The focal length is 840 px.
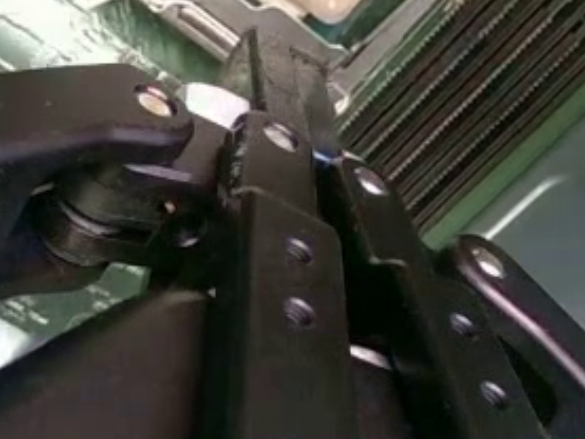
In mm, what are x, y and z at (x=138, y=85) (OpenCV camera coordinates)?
(-22, -19, 117)

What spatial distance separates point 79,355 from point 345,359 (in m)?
0.025

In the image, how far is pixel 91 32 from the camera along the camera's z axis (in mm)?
196

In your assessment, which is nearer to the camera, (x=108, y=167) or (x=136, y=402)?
(x=136, y=402)

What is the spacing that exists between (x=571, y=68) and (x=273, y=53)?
3.67 inches

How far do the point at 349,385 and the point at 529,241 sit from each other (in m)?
0.151

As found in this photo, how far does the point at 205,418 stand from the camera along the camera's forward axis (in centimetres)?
7.2

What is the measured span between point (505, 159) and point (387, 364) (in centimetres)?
14.0

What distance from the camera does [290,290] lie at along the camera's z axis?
3.44 inches

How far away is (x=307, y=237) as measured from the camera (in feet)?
0.324

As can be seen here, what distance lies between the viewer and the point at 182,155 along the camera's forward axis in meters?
0.120

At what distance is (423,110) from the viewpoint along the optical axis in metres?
0.214

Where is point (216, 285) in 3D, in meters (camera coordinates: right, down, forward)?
(-0.008, 0.007, 0.091)

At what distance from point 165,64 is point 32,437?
0.488 feet

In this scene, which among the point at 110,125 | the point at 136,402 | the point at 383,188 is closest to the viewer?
the point at 136,402

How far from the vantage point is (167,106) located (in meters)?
0.120

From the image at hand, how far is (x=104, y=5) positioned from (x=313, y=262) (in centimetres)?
12.2

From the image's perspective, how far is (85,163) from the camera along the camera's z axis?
0.106 m

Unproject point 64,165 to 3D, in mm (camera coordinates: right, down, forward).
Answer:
(-28, -7, 100)

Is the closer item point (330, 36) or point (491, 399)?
point (491, 399)

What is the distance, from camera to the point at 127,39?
19.8 cm

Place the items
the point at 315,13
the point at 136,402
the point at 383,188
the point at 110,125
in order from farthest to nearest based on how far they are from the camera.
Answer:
the point at 315,13
the point at 383,188
the point at 110,125
the point at 136,402

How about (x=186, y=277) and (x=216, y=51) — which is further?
(x=216, y=51)
